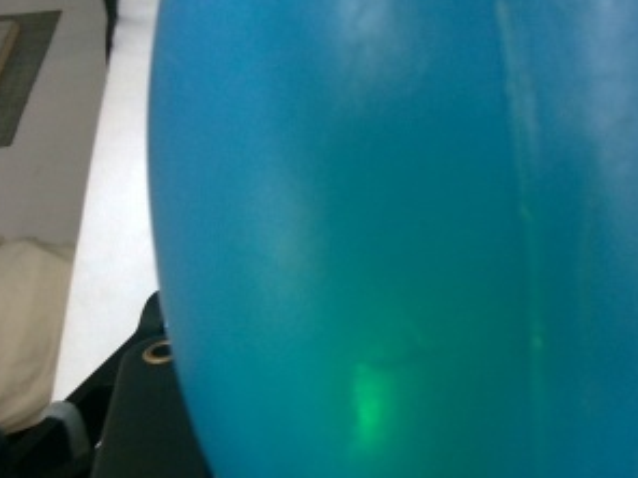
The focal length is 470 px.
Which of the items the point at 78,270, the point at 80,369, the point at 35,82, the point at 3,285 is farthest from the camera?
the point at 35,82

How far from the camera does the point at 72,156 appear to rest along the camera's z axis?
1292 mm

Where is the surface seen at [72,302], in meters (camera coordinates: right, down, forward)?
(-0.123, 0.032, 0.246)

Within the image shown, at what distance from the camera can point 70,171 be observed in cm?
126.0

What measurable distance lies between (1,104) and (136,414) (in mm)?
1691

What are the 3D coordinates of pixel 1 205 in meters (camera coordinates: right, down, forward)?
(-0.783, -0.083, 1.220)

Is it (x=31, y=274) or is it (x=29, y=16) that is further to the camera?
(x=29, y=16)

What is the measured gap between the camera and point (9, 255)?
0.414 meters

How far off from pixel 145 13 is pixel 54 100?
124.9 centimetres

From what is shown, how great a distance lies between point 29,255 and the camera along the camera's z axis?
414 millimetres

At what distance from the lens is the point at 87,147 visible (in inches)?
51.27

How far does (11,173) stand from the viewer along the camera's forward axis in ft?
4.196

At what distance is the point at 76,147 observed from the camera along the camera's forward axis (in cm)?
130.7

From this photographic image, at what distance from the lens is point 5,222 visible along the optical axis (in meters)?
1.189

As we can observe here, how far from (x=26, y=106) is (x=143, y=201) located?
141.1 centimetres

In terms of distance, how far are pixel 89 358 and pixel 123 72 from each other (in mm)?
207

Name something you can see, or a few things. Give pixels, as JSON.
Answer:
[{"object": "blue bottle", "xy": [460, 227]}]

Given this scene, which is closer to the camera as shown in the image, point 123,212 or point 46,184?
point 123,212
